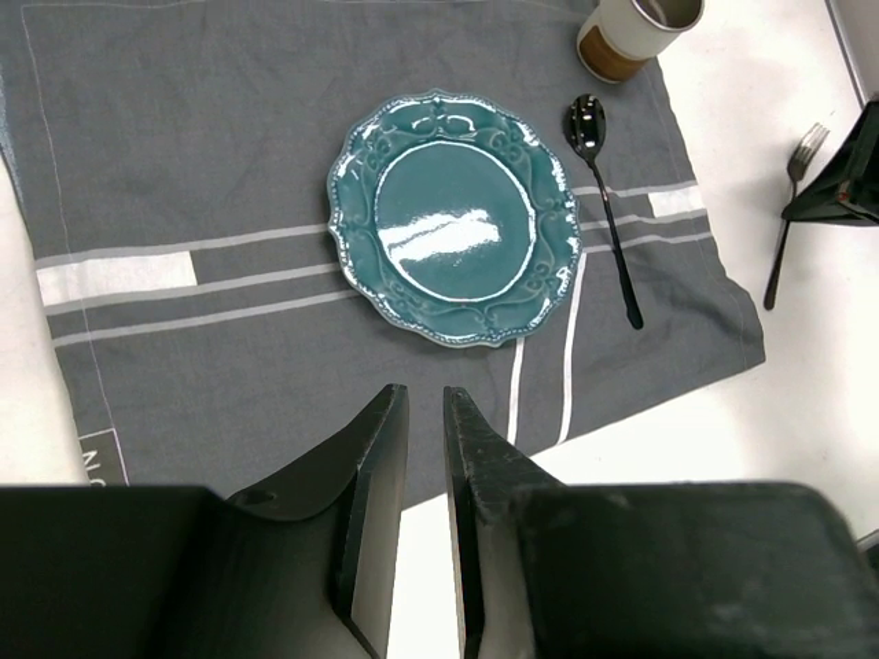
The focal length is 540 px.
Q: Straight-line distance, the spoon at (x=584, y=124) to the plate at (x=456, y=232)? Reply in plain English.
A: I get 16.0 cm.
Q: In this image, is the plate narrower than 30 cm? True or false?
A: true
Q: What's the depth of the fork in this frame? Reply in plain English.
A: That's 56.9 cm.
Q: For this image, determine the depth of the plate. Reply in plain English.
A: Depth: 42.0 cm.
Q: Which is closest to the camera between the cloth placemat and the cup? Reply in plain English.
A: That's the cloth placemat.
